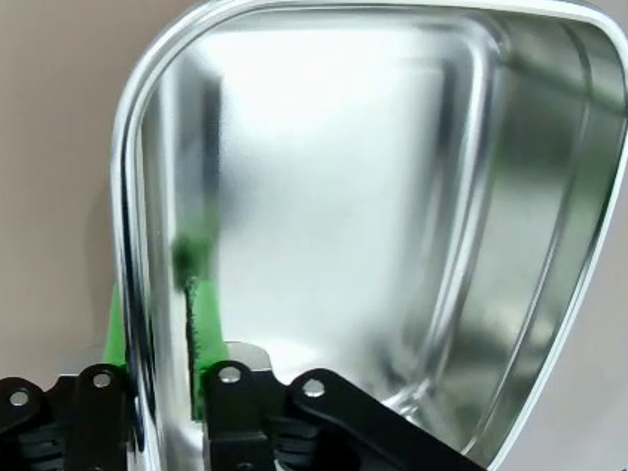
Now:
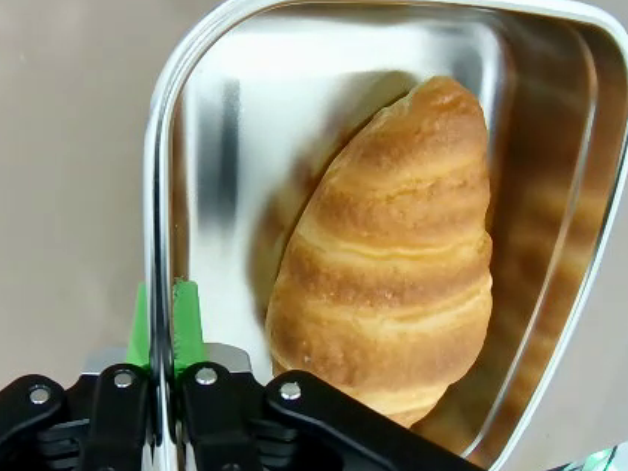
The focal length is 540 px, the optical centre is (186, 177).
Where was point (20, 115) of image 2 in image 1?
[18, 325]
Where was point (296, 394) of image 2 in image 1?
on the gripper
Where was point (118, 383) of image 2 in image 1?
on the gripper
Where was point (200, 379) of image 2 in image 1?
on the gripper
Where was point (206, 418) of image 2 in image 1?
on the gripper
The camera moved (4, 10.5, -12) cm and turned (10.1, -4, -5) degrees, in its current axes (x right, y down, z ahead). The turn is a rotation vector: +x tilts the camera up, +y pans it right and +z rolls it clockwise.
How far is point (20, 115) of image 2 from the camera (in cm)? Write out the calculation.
Same point in image 1: (18, 325)
Lens distortion: too large to triangulate
Estimated depth ~ 27.8 cm
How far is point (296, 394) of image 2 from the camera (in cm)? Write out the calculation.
Same point in image 1: it moves with the camera, so can't triangulate
Estimated depth ~ 10.1 cm
